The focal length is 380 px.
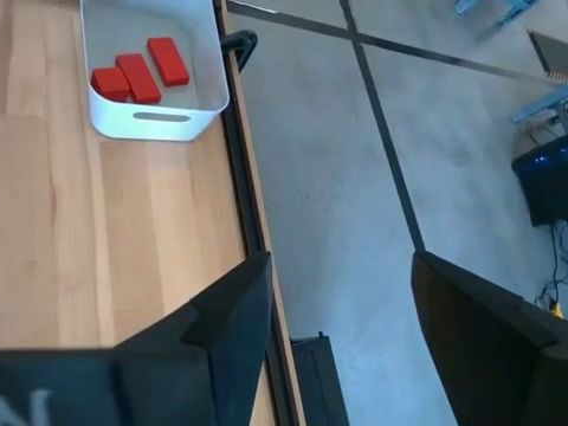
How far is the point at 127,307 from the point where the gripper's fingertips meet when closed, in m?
0.336

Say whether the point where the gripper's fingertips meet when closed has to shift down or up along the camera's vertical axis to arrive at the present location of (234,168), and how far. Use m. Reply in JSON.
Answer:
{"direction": "up", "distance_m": 0.073}

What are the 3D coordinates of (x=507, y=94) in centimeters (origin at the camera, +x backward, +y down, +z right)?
(-257.2, -82.5, 154.7)

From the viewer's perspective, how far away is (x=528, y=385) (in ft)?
0.194

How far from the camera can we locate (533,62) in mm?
2960

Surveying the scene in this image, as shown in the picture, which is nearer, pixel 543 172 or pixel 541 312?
pixel 541 312

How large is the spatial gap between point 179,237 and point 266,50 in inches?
55.56

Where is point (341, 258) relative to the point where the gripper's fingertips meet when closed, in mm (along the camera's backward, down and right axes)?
(-1385, 159, 209)

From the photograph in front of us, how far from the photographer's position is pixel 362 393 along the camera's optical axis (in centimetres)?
136.0

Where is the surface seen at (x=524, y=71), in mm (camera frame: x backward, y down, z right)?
(-2816, -1078, 1836)

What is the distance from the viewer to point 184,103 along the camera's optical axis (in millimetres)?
483

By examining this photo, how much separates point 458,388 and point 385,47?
2.262m

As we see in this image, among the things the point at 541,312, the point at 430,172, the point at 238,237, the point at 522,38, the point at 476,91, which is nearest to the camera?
the point at 541,312

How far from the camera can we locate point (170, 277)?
416mm

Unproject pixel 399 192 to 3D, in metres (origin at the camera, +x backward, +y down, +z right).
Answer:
(-1.763, -0.097, 0.537)

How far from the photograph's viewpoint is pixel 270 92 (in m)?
1.583

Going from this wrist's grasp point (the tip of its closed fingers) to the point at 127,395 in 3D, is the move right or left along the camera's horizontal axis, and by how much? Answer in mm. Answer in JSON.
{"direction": "left", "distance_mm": 31}

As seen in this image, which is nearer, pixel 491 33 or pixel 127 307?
pixel 127 307

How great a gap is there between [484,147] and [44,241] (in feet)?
7.797

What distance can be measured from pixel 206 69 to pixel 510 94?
2.795 meters

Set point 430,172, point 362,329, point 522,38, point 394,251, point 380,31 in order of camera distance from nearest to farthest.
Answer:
point 362,329
point 394,251
point 430,172
point 380,31
point 522,38

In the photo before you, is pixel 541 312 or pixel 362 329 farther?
pixel 362 329

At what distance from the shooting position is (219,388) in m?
0.068

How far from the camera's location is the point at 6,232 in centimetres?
36.2

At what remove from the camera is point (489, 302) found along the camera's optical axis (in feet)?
0.241

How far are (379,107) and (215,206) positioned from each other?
1612 mm

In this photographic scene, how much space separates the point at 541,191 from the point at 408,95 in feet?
3.294
